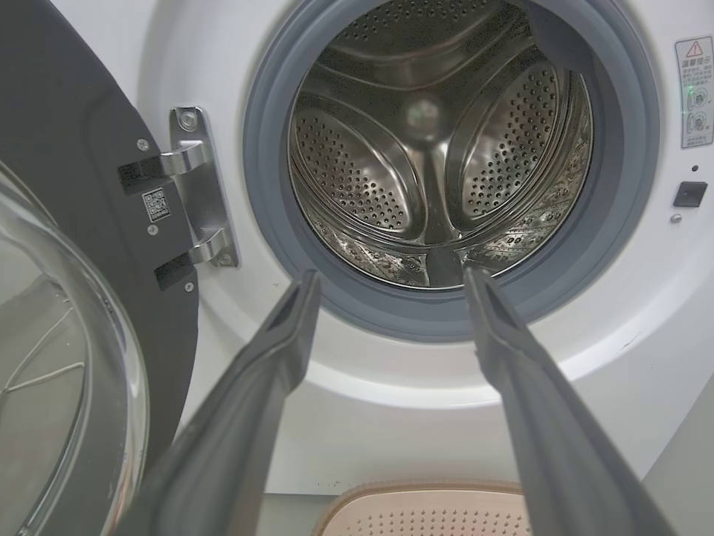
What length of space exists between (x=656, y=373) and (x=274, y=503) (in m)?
0.552

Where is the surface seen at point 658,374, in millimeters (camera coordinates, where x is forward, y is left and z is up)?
(361, -327, -117)

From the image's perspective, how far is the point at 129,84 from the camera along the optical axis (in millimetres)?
279

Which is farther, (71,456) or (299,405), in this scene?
(299,405)

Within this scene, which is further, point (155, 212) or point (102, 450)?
point (155, 212)

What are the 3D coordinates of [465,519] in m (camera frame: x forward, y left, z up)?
(0.448, -0.135, -0.315)

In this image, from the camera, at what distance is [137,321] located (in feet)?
0.922

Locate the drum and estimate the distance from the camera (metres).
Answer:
[440, 141], 0.646 metres

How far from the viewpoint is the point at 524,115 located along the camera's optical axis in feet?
2.012

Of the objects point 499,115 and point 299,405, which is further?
point 499,115

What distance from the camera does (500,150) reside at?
64.8cm

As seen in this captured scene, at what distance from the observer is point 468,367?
0.410 meters

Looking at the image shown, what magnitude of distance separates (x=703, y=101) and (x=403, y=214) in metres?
0.521

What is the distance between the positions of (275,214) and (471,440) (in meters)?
0.358

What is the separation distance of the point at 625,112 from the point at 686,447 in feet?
2.105

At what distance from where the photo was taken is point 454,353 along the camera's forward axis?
0.404m

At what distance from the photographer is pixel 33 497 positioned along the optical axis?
0.762ft

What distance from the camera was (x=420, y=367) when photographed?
1.375ft
